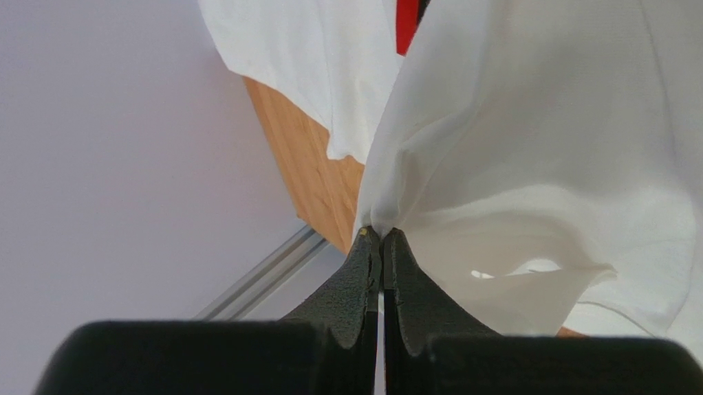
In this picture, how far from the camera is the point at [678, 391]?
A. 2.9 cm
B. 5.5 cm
A. 2.9 cm
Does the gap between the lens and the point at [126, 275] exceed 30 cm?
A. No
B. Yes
B. Yes
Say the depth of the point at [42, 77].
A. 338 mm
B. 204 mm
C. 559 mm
A. 338 mm
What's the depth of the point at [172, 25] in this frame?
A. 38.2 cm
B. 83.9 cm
A. 38.2 cm
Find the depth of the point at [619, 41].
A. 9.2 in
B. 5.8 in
B. 5.8 in
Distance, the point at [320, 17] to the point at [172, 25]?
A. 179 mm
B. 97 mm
A. 179 mm
